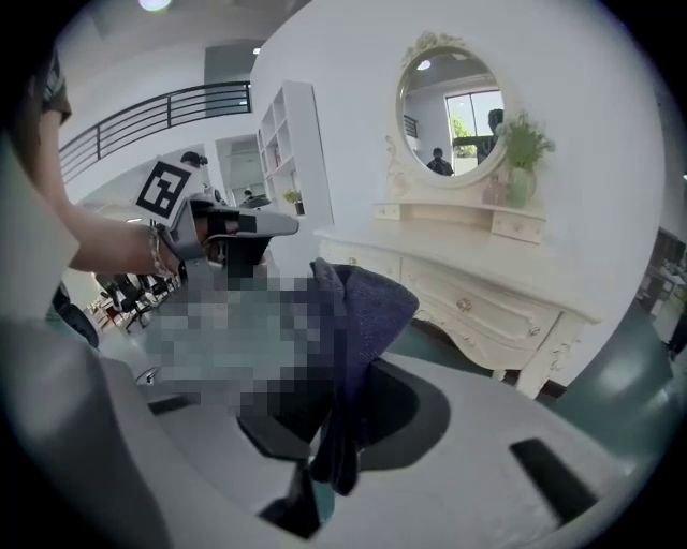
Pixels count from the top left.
farther one between the surface at 481,238 and the surface at 474,177:
The surface at 474,177
how much farther the surface at 311,232 is than the surface at 356,385:
125.8cm
the surface at 275,191 distance from viewpoint:
163.0cm
straight-line distance the surface at 371,219 to the surface at 356,385:
81.9cm
Euclidean the surface at 275,191–the surface at 311,232:
81.2cm
depth to the surface at 371,219:
81.9cm
viewer distance to the surface at 340,219:
129.5cm
